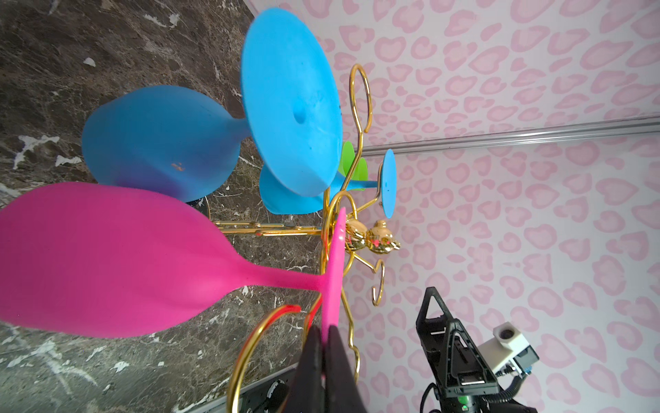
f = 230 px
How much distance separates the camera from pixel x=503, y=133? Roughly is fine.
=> The camera is 30 in from pixel x=503, y=133.
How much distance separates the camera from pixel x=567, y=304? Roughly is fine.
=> The camera is 24 in from pixel x=567, y=304.
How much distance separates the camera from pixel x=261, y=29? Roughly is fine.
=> The camera is 3 in from pixel x=261, y=29.
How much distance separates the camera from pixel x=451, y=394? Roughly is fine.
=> The camera is 12 in from pixel x=451, y=394.
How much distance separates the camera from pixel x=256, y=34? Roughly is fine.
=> The camera is 3 in from pixel x=256, y=34.
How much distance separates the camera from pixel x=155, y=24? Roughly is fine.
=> The camera is 13 in from pixel x=155, y=24.
